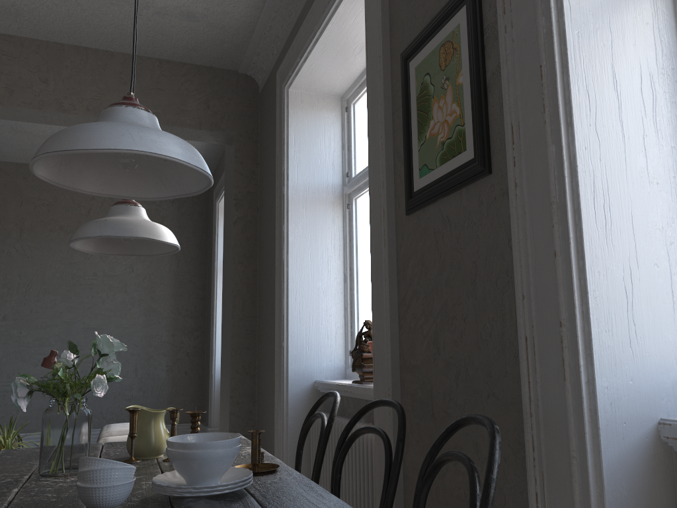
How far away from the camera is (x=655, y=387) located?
128cm

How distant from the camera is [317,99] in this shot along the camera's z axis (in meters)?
3.88

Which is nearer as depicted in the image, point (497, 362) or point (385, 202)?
point (497, 362)

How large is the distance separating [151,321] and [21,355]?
4.54ft

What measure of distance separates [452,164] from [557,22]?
53 centimetres

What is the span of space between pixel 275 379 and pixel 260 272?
98 centimetres

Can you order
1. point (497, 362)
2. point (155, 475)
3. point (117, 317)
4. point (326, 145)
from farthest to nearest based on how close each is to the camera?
1. point (117, 317)
2. point (326, 145)
3. point (155, 475)
4. point (497, 362)

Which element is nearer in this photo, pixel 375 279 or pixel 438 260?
pixel 438 260

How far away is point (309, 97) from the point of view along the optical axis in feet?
12.7

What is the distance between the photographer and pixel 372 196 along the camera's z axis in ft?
7.65

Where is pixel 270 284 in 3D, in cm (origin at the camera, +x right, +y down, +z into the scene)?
(-64, 21, 406)

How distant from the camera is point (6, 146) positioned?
20.4 feet

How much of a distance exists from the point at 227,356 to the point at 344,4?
2.69 metres

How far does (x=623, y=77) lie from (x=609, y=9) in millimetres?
173

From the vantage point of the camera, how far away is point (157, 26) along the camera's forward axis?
4.02m

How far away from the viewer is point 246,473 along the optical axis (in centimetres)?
147

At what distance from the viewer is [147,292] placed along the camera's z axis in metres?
7.01

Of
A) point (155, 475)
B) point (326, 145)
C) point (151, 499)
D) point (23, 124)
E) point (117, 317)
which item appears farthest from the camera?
point (117, 317)

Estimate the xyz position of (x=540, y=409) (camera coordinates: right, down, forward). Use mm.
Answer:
(403, 354, 1337)

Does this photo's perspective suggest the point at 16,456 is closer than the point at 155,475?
No

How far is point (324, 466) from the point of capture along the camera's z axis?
10.4 feet

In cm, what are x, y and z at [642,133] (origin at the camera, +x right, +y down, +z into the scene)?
(66, -29, 140)

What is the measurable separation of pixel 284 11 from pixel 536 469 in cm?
335
